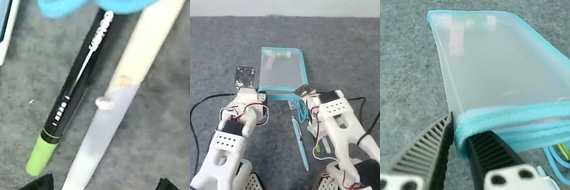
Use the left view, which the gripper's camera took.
Prompt: What gripper opening do I need for the black-and-green pen near (69, 100)? [meters] Just the number.
Response: 0.011

Prompt: What distance is the white pen near (124, 93) from the camera at? [meters] Just the number.
Response: 0.135

